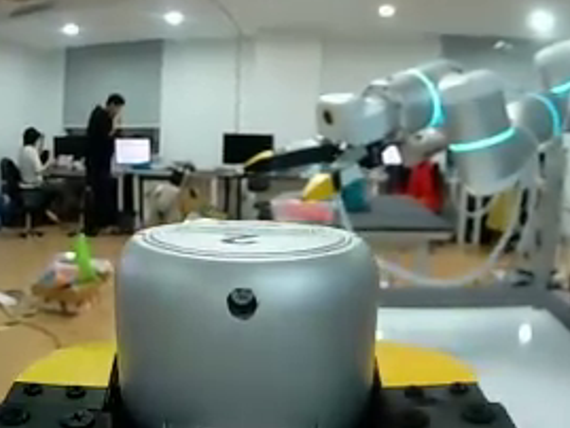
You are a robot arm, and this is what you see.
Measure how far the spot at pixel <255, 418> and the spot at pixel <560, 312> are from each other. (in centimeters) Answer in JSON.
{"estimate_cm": 78.8}
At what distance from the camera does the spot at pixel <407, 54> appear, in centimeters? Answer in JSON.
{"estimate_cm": 466.3}
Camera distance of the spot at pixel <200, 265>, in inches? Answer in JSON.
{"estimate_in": 2.8}
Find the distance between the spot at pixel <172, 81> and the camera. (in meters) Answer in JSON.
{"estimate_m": 4.994}
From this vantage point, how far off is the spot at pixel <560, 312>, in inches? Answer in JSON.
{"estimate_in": 26.5}
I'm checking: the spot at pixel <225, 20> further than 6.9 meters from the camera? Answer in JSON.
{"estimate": false}
